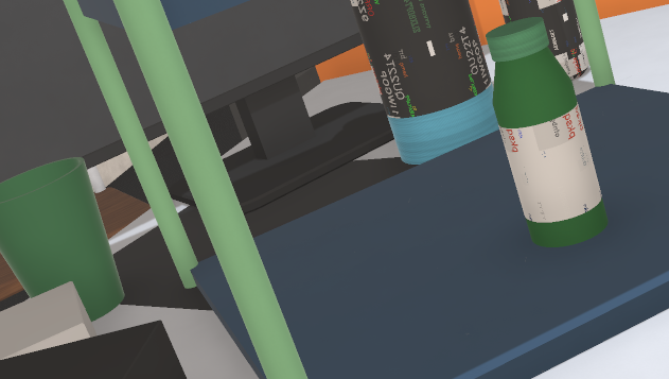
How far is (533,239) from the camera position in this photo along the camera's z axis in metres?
0.54

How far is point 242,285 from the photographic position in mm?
377

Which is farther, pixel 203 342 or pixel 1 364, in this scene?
pixel 203 342

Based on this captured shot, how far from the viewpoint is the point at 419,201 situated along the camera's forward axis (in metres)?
0.66

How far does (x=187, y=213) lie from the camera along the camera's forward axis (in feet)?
2.84

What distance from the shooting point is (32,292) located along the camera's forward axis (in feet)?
2.25

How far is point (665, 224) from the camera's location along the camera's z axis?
1.659ft

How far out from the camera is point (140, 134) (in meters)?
0.66

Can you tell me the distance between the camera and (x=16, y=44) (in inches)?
30.55

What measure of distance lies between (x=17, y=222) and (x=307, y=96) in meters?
0.56

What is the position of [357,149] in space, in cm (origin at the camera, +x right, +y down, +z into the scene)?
(2.0, -3.5, 84.9)

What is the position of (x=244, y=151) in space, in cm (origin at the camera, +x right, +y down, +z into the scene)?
(-8.9, -3.8, 96.9)

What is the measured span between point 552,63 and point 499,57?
27 mm

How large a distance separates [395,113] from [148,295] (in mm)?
237

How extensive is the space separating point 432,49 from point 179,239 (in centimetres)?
23.5

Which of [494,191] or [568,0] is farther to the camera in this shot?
[568,0]

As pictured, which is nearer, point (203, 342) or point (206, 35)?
point (203, 342)
